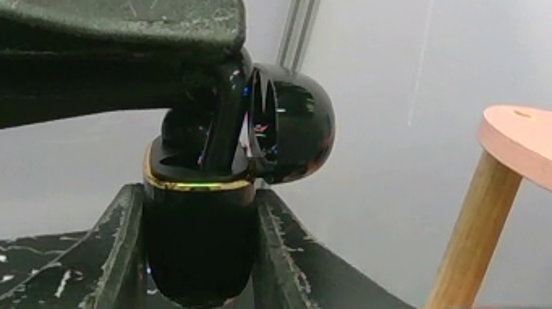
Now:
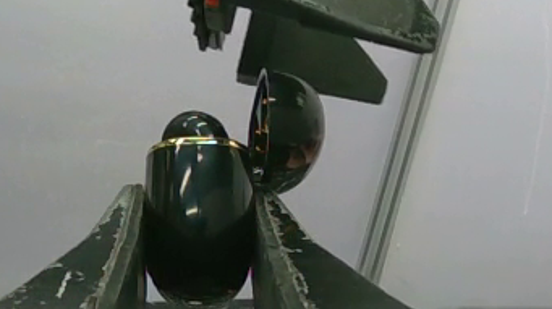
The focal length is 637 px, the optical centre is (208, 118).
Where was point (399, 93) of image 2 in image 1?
[286, 4]
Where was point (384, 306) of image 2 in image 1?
on the gripper
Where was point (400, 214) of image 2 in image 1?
hidden
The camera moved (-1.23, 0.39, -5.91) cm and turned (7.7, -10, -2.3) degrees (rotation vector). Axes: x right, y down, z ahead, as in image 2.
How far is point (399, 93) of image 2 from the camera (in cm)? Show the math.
Same point in image 1: (286, 4)
Lens distortion: small
Corrected for the turn = (286, 4) rotated by (-7.7, 10, 2.3) degrees = (404, 94)
Shift in x = 404 - 399 = 5 px, too small to triangulate
Estimated depth ≈ 100.3 cm
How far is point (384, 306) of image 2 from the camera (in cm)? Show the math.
Same point in image 1: it moves with the camera, so can't triangulate
Estimated depth ≈ 7.9 cm
